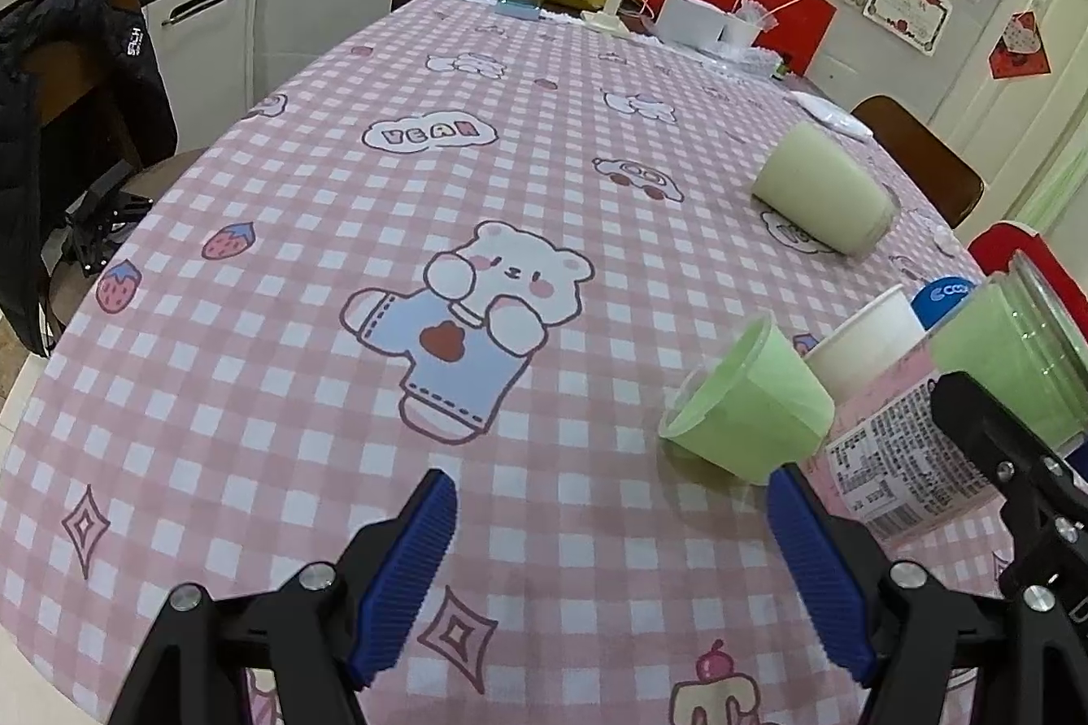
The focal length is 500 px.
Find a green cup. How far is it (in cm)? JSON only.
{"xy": [760, 414], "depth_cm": 16.8}
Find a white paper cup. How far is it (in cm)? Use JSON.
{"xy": [688, 21], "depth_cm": 76.6}
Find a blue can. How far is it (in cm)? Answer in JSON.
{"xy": [937, 300], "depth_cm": 30.0}
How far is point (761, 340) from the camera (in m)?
0.18
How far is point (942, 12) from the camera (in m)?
0.99
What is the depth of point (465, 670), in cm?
12.4
